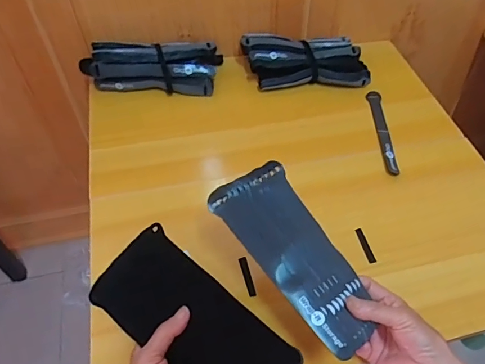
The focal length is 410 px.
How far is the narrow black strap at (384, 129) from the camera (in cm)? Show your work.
Edges: (371, 90), (395, 175)
Real size ≈ 14.7 cm
Size in pixels = √((395 - 371)² + (175 - 90)²) = 88 px
Depth = focal length · real size / size in pixels = 410 · 14.7 / 88 = 68.5 cm
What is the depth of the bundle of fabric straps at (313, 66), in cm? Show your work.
Edges: (248, 65), (366, 66)
Real size ≈ 21.5 cm
Size in pixels = √((366 - 248)² + (66 - 65)²) = 118 px
Depth = focal length · real size / size in pixels = 410 · 21.5 / 118 = 74.7 cm
